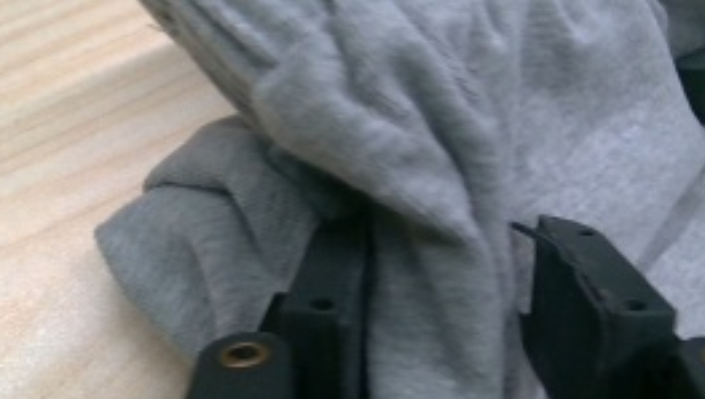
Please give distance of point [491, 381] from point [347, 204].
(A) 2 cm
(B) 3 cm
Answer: B
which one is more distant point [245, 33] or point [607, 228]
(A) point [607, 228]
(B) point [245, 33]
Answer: A
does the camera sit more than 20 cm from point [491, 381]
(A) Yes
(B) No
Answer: B
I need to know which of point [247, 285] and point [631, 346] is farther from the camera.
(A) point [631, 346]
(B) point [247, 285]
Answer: B
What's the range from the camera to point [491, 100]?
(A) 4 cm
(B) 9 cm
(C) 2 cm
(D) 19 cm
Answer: B
